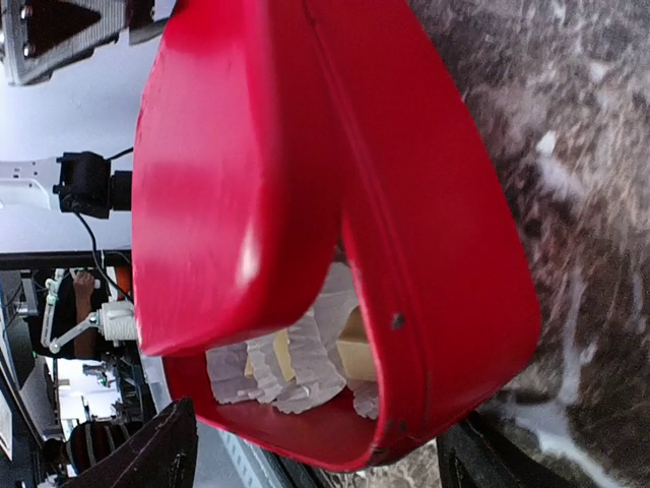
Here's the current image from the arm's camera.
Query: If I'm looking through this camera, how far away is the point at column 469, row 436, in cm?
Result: about 7.3 cm
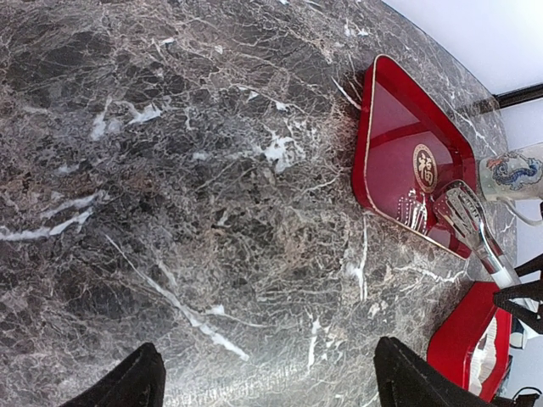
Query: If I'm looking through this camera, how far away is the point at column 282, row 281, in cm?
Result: about 19.1 cm
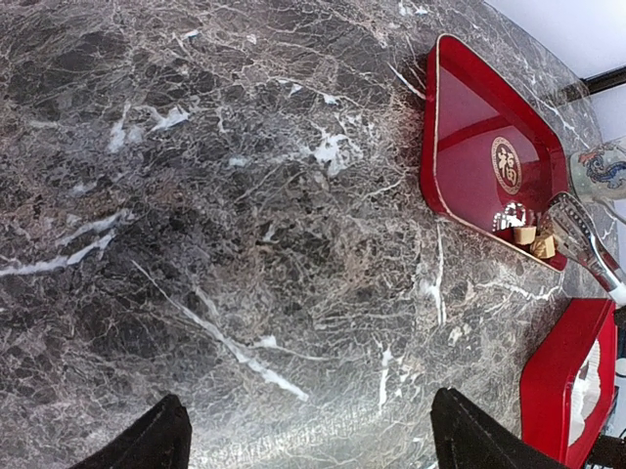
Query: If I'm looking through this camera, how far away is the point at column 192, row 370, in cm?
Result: about 14.8 cm
